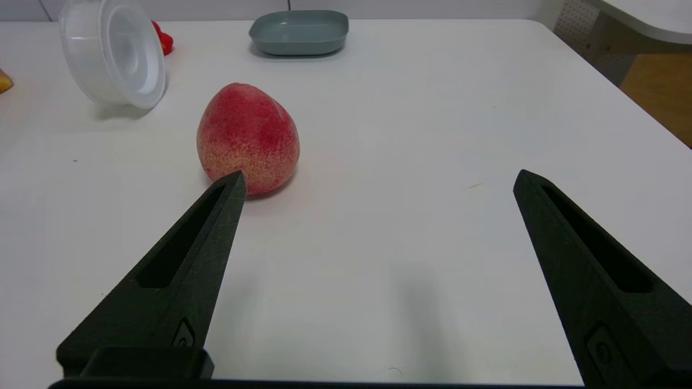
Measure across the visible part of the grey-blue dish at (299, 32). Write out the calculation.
Real size ≈ 13.7 cm
Edge pixels: (249, 32), (347, 32)
Size in the image = 347 - 249 = 98 px
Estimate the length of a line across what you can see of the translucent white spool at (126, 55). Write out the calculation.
Real size ≈ 9.8 cm
Edge pixels: (63, 55), (164, 55)
Size in the image = 164 - 63 = 101 px
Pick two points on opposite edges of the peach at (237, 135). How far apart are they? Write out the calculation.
Real size ≈ 6.9 cm
Edge pixels: (201, 121), (298, 159)
Size in the image = √((298 - 201)² + (159 - 121)²) = 104 px
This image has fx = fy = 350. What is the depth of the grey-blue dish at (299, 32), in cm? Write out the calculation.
Distance = focal length × real size / size in the image = 350 × 13.7 / 98 = 48.9 cm
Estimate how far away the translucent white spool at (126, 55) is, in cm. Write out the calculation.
Distance = focal length × real size / size in the image = 350 × 9.8 / 101 = 34.0 cm
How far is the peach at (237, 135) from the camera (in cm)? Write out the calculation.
Distance = focal length × real size / size in the image = 350 × 6.9 / 104 = 23.2 cm
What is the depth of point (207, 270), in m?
0.087
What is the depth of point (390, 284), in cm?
21.0
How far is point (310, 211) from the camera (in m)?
0.255
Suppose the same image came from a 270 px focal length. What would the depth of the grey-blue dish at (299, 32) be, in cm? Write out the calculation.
Distance = focal length × real size / size in the image = 270 × 13.7 / 98 = 37.7 cm
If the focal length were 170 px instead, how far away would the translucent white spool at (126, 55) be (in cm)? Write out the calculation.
Distance = focal length × real size / size in the image = 170 × 9.8 / 101 = 16.5 cm
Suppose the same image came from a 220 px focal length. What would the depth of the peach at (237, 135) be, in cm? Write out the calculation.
Distance = focal length × real size / size in the image = 220 × 6.9 / 104 = 14.6 cm
